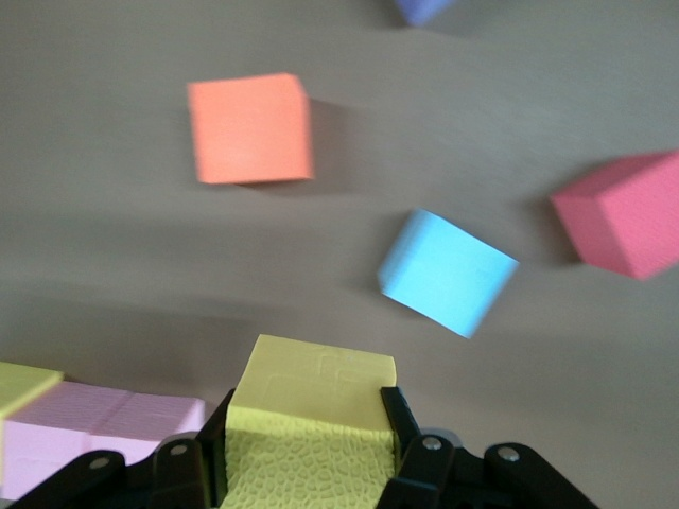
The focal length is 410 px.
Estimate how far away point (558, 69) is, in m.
0.292
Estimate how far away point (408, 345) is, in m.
0.330
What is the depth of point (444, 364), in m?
0.332
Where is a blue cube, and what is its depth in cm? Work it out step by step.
Position in the image: (439, 270)
Opposite edges: (422, 313), (468, 233)
Apparent size = sqrt((468 - 422)^2 + (313 - 233)^2) = 92 px
Physical size: about 5.9 cm
Distance from the camera = focal length * physical size / apparent size = 410 * 5.9 / 92 = 26.3 cm
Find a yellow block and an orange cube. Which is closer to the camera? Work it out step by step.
Yellow block: at (310, 435), depth: about 12.0 cm
Orange cube: at (248, 121), depth: about 24.6 cm
Comparison: 12.0 < 24.6
Closer: yellow block
